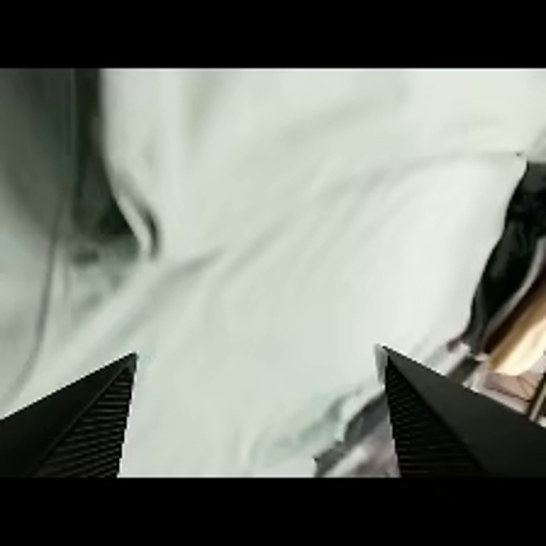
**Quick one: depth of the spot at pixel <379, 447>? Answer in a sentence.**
Looking through the camera, the spot at pixel <379, 447> is about 66.5cm away.

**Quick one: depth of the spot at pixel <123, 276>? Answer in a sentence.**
Looking through the camera, the spot at pixel <123, 276> is about 23.4cm away.

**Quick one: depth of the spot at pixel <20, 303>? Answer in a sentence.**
Looking through the camera, the spot at pixel <20, 303> is about 20.1cm away.

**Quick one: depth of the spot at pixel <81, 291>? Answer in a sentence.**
Looking through the camera, the spot at pixel <81, 291> is about 22.0cm away.

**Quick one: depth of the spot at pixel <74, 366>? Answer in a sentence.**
Looking through the camera, the spot at pixel <74, 366> is about 23.2cm away.

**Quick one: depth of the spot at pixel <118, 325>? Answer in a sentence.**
Looking through the camera, the spot at pixel <118, 325> is about 24.2cm away.

